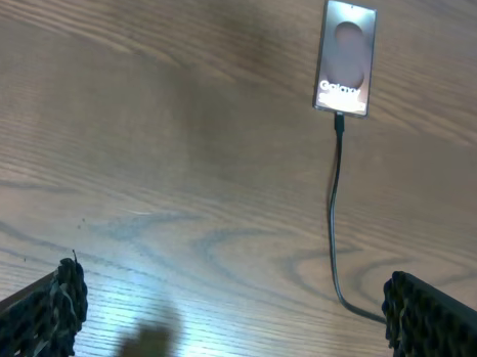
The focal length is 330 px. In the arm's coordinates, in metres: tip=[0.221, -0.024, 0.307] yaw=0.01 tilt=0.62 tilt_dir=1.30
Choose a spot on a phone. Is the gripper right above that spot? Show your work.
Phone: at (344, 69)
Where the gripper would land: (188, 235)
Error right in the image ≈ 0.203 m
Error up in the image ≈ 0.226 m
Image right, in the arm's axes = (cos(yaw), sin(yaw)) = (cos(0.01), sin(0.01)) = (1.000, 0.010)
Image up, in the arm's axes = (-sin(yaw), cos(yaw)) = (-0.010, 1.000)
Move = error right × image right + error up × image up = 0.203 × (1.000, 0.010) + 0.226 × (-0.010, 1.000) = (0.201, 0.228) m
New position = tip + move = (0.221, -0.024) + (0.201, 0.228) = (0.422, 0.204) m
Length of the move = √(0.201² + 0.228²) = 0.304 m
Lined up (within 0.02 m)? 0.304 ≥ 0.02, so no
